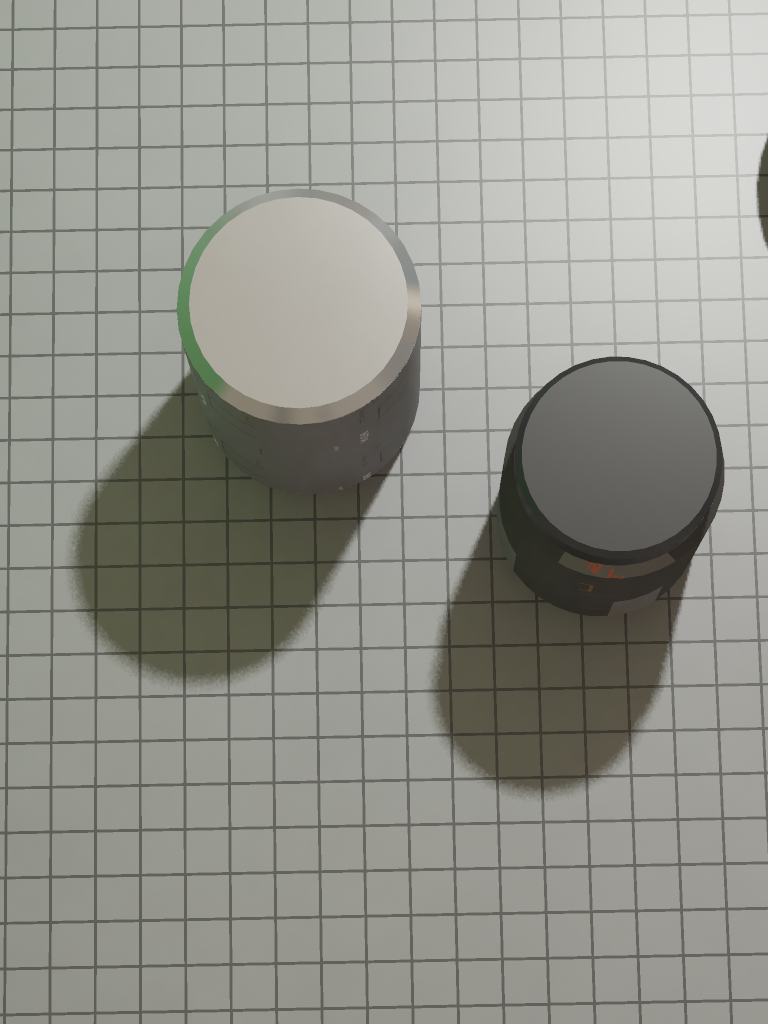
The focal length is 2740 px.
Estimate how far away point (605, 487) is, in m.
0.83
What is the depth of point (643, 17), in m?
0.96
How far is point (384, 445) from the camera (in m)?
0.90
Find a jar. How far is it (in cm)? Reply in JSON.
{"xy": [609, 485], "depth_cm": 82.7}
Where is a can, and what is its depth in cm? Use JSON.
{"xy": [303, 339], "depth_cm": 82.4}
